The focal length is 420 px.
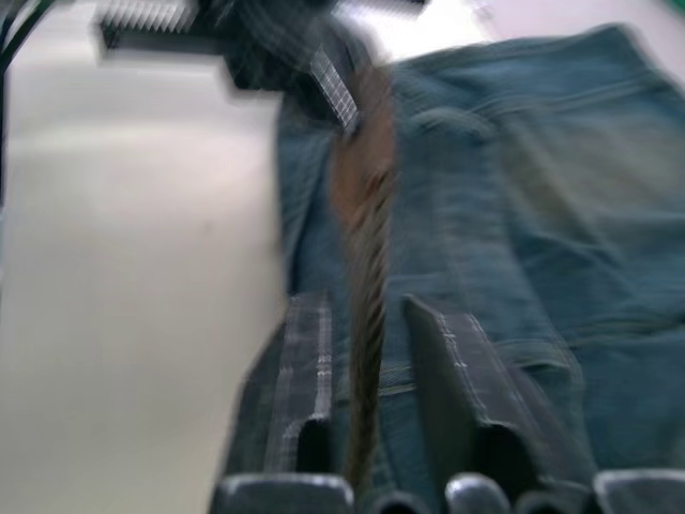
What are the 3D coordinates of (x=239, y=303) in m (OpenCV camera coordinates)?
(-0.057, 0.027, 0.230)

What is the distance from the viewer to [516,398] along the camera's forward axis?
2.47 inches

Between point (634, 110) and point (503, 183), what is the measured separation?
0.159 metres

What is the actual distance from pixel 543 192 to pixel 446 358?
239mm

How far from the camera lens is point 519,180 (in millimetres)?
275

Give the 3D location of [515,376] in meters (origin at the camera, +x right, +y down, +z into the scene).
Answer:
(0.028, 0.019, 0.067)

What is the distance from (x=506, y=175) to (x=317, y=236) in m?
0.133

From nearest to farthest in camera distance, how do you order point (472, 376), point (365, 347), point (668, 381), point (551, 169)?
point (472, 376) < point (365, 347) < point (668, 381) < point (551, 169)

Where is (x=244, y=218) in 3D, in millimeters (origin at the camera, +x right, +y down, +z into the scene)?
(-61, -22, 259)

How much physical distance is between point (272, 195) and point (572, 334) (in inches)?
7.49

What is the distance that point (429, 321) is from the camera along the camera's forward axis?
0.084 meters

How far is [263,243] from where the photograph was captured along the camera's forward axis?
251mm

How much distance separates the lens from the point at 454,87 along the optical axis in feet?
1.061

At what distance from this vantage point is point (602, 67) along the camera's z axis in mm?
357

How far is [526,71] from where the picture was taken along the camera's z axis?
34.6 centimetres

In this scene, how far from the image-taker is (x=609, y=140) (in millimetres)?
311

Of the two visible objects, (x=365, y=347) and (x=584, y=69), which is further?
(x=584, y=69)

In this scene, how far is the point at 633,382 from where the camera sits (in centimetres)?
20.8

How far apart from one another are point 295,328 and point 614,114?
0.357 metres

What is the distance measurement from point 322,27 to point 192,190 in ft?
0.507

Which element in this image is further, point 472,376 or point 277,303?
point 277,303

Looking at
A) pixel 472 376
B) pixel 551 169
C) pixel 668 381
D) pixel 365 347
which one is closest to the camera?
pixel 472 376

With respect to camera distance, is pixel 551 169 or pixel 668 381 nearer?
pixel 668 381
